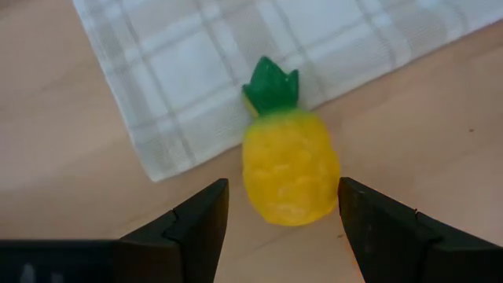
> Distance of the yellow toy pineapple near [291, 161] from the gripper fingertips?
1.3 centimeters
